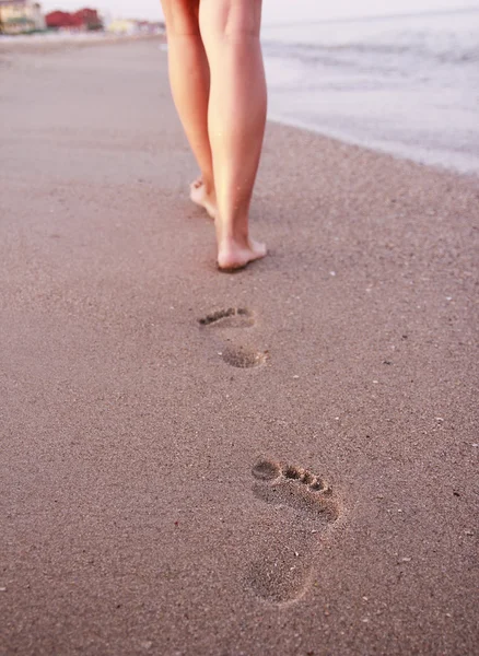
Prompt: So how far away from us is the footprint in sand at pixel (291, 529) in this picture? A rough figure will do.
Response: 1.24 meters.

